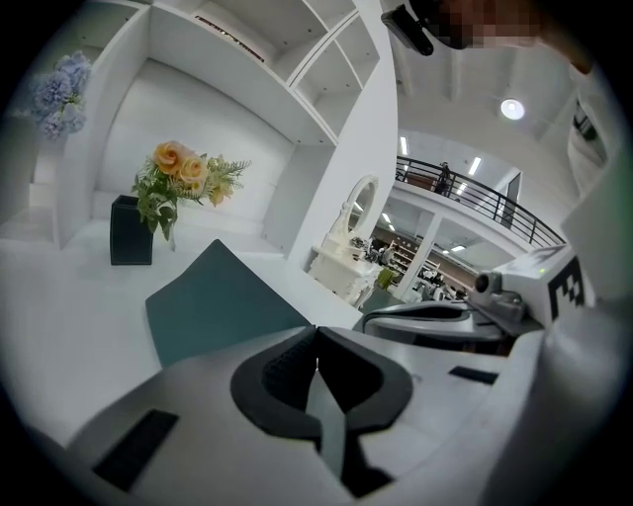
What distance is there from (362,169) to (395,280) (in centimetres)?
396.8

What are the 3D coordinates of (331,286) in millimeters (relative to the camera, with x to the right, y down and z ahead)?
(122, 250, 1140)

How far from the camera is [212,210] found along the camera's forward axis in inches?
20.14

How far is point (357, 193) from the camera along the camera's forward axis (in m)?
1.265

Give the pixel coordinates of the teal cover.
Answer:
[223, 302]

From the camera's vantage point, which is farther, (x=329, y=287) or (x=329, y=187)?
(x=329, y=287)

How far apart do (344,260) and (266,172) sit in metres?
0.833

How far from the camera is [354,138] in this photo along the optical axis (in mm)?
920

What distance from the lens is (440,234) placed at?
3.884 metres

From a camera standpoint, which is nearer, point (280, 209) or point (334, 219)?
point (280, 209)

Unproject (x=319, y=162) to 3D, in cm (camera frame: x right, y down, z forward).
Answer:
(1.6, -37.8, 56.0)

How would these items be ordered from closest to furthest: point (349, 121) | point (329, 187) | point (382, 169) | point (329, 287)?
point (349, 121) < point (329, 187) < point (329, 287) < point (382, 169)

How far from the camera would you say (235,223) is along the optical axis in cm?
60.7

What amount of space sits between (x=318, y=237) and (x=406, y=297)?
3603mm

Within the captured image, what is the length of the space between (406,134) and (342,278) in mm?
5469

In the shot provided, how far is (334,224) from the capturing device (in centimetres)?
130.1

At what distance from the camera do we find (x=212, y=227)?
20.85 inches

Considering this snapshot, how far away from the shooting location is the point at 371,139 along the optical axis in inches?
42.85
